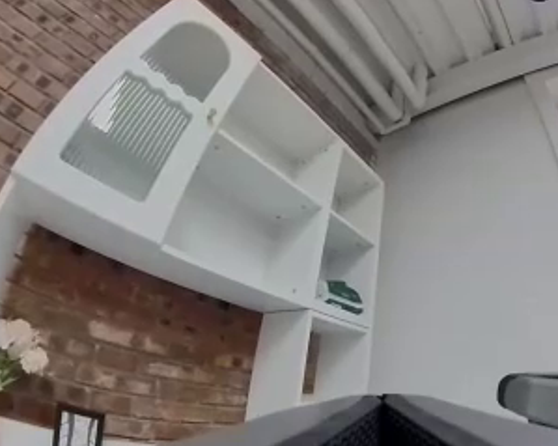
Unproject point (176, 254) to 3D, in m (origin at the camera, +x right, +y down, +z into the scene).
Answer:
(-0.211, 0.062, 0.598)

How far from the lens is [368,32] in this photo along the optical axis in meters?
1.221

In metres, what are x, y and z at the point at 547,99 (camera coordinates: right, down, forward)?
(1.345, -0.727, 0.990)

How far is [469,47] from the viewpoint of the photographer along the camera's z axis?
4.531 feet

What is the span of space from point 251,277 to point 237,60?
2.201 ft

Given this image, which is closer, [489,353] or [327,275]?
[489,353]

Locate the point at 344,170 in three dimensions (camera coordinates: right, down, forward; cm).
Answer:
(26.8, -22.6, 117.5)

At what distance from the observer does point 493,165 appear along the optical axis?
3.637ft

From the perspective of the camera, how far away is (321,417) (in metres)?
0.085

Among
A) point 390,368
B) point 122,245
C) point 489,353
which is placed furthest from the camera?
point 390,368

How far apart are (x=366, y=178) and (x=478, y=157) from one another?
65.9cm

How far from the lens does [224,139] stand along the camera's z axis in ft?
2.472

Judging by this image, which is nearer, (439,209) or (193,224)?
(193,224)

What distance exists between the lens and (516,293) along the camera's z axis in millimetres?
775

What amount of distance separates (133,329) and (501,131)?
180.1 centimetres

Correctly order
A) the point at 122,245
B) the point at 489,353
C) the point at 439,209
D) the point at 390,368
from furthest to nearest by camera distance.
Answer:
1. the point at 439,209
2. the point at 390,368
3. the point at 489,353
4. the point at 122,245

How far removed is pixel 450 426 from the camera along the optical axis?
2.56 inches

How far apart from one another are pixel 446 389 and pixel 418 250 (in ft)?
2.157

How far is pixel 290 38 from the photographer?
57.62 inches

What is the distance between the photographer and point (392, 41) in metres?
1.569

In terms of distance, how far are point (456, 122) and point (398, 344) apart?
1355 mm

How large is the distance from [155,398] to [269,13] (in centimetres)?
171.0
